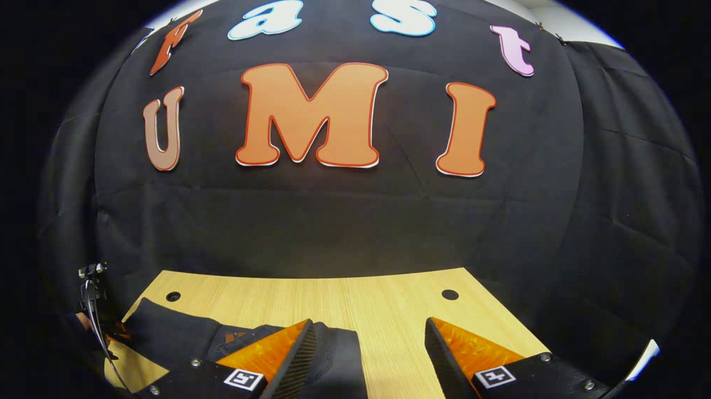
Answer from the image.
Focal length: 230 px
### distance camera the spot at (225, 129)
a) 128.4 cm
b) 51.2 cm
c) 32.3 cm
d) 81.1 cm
b

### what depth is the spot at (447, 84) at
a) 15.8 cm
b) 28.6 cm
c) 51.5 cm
c

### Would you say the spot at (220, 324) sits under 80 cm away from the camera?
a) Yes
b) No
a

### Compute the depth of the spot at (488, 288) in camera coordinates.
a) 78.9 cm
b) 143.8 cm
a

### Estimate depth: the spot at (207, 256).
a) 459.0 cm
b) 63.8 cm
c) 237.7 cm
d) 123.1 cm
b

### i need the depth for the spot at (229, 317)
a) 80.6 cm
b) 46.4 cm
b

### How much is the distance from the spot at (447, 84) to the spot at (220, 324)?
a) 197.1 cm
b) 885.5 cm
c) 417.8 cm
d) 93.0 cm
d

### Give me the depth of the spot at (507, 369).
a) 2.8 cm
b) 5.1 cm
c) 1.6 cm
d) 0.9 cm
b

